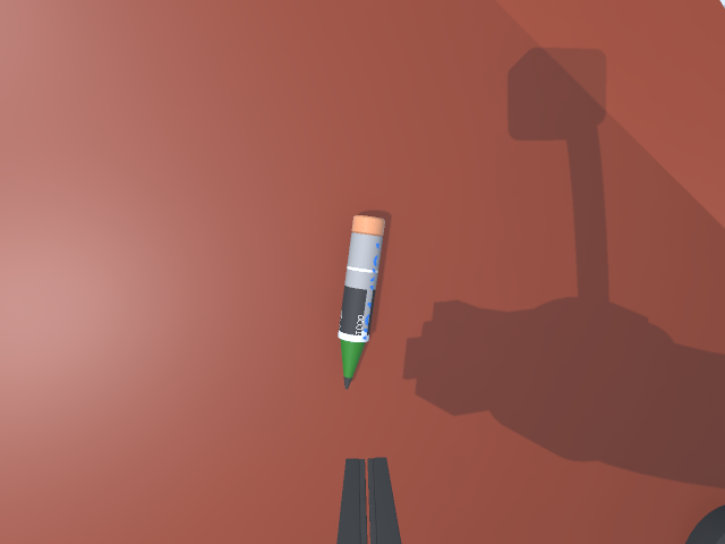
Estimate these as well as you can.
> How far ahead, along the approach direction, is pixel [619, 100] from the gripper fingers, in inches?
Around 8.2 inches forward.
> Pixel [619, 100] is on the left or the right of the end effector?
Right!
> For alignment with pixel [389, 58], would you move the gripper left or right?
Right, judging by the image.
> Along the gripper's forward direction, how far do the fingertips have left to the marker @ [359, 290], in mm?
I'd say 118 millimetres.
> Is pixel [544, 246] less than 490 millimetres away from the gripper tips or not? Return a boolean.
true
